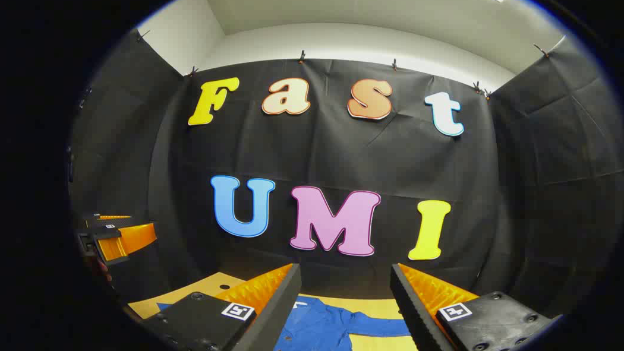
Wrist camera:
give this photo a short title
colourful letters on black cloth
Camera distance of the point at column 400, row 69? Report lengths in m. Reply in plain English.
It's about 0.754 metres away.
How far apart, point to point, are the point at column 466, row 71 and the black cloth wall near column 345, row 158? Report lengths in m. Reply in plain English.
1.032 metres or so.
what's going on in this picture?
a fisheye view from a gripper shows big colourful letters spelling "fast umi" on a black cloth backdrop, with a blue garment lying on a surface below.
Between the point at column 437, row 172 and the point at column 297, row 125, which is at greater depth? Reply in plain English.
The farther one is the point at column 297, row 125.
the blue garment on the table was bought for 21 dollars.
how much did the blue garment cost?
the blue garment cost 21 dollars.
Can you tell how far the black cloth wall near column 345, row 158 is from the camera? Report lengths in m. Reply in plain English.
I'd estimate 0.745 metres.
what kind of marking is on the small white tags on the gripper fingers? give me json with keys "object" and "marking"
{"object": "white tags on the gripper fingers", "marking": "black and white square marker pattern"}
